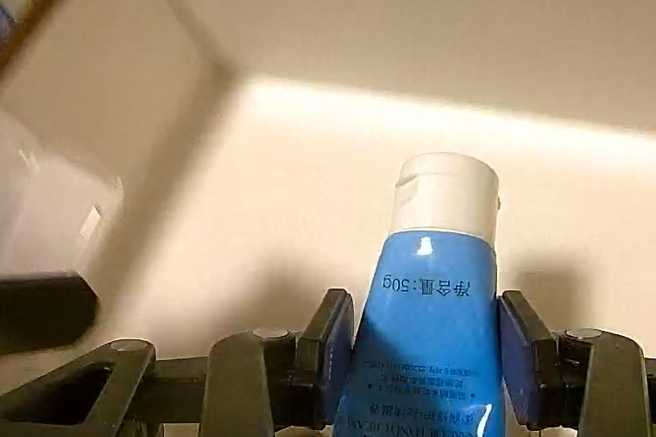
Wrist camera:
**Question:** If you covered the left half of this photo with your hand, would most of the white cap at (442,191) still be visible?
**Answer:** Yes

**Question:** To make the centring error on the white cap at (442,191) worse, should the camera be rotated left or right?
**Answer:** Left

